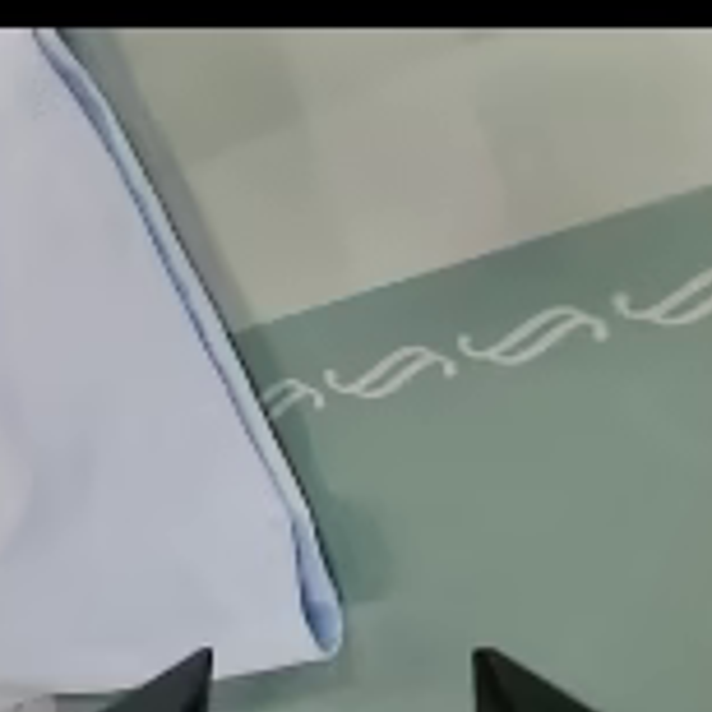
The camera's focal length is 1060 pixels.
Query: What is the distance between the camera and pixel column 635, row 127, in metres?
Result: 0.211 metres
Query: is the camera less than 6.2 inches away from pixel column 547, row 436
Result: no
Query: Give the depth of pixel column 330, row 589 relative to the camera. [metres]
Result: 0.270 metres
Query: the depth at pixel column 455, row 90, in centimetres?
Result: 22.7 centimetres
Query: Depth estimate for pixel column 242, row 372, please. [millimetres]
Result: 270 millimetres
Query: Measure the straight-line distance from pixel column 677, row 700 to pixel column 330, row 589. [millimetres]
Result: 89 millimetres
